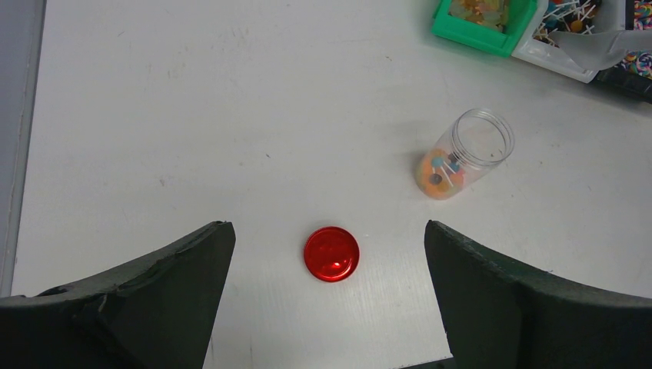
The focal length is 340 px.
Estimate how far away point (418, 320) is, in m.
0.383
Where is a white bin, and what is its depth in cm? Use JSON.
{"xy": [565, 30], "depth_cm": 51.0}
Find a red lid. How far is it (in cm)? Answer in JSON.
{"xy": [332, 254], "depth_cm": 39.1}
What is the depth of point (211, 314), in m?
0.124
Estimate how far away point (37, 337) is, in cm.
5.2
